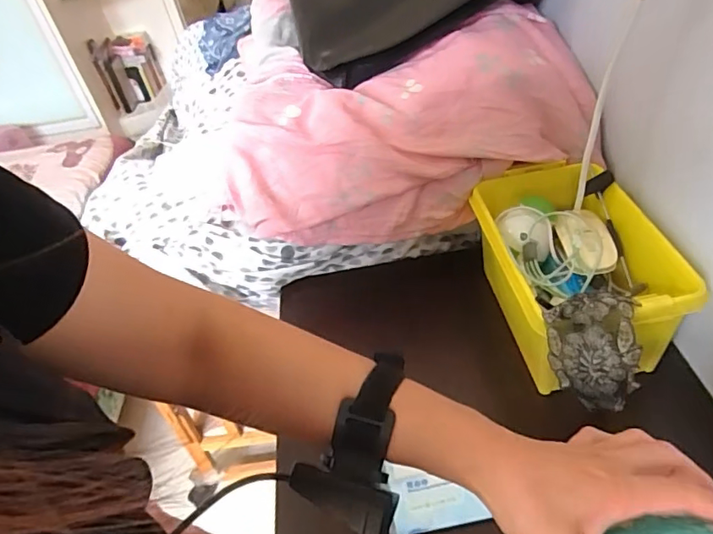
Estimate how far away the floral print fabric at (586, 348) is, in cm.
54.0
